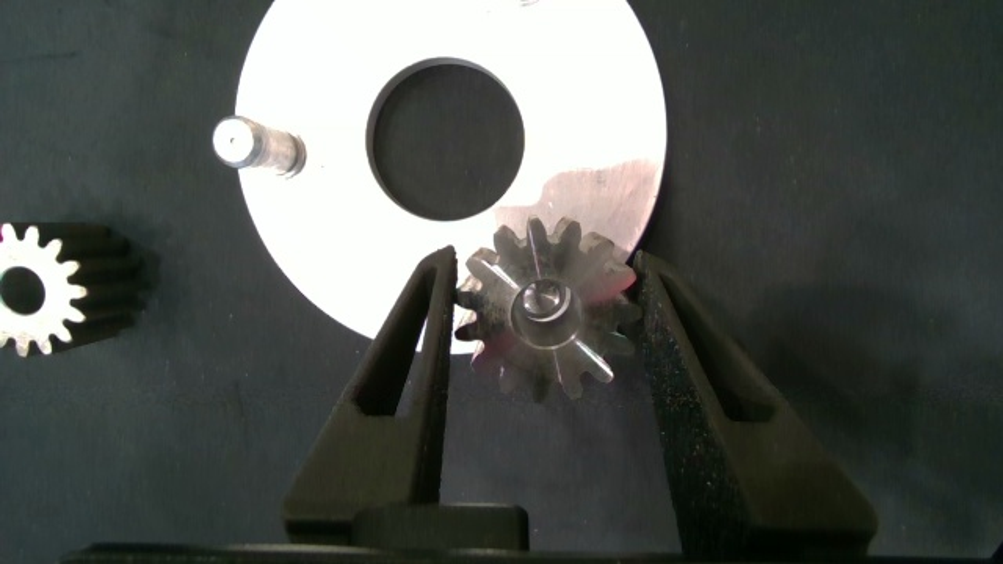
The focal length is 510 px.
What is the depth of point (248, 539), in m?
0.190
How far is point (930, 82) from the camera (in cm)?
15.7
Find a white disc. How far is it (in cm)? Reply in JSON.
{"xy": [561, 49], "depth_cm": 15.3}
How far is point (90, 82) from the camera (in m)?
0.170
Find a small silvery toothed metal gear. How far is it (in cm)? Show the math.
Position in the image: (541, 290)
Edge pixels: (548, 234), (548, 387)
Size in the image = 387 - 234 = 153 px
True size ~ 3.5 cm
Distance from the camera = focal length * true size / size in the image = 510 * 3.5 / 153 = 11.7 cm
